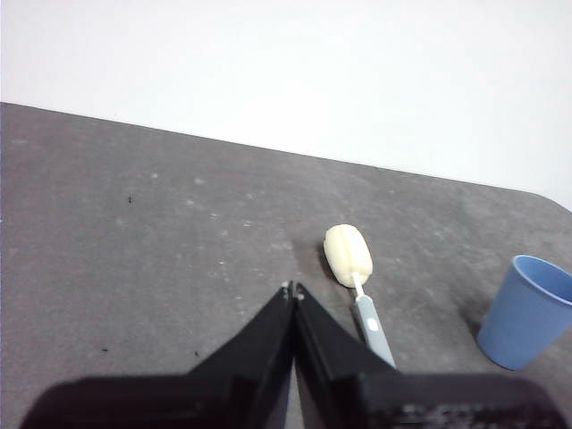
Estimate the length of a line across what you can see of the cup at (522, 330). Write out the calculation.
Real span ≈ 12.7 cm
Edges: (505, 367), (555, 265)
Span in the image = √((555 − 505)² + (367 − 265)²) = 114 px
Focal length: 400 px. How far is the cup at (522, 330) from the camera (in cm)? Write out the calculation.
Distance = focal length × real span ÷ span in the image = 400 × 12.7 ÷ 114 = 44.6 cm
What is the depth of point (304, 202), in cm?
67.8
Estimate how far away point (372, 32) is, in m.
0.773
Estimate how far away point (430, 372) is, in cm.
41.2
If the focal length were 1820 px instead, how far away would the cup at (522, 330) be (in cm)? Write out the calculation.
Distance = focal length × real span ÷ span in the image = 1820 × 12.7 ÷ 114 = 202.8 cm
